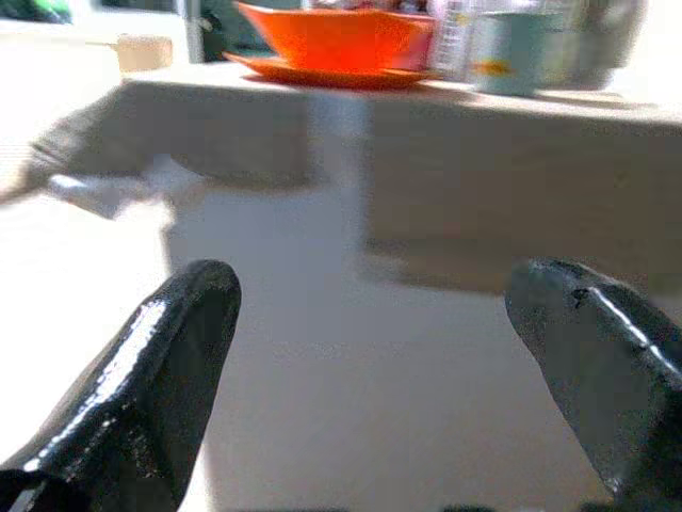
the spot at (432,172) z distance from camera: 390 millimetres
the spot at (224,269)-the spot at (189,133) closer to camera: The spot at (224,269)
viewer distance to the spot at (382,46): 403 millimetres
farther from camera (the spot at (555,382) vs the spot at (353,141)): The spot at (353,141)
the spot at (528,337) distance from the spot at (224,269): 70 millimetres
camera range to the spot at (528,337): 98 millimetres
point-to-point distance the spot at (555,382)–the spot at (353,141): 326 millimetres
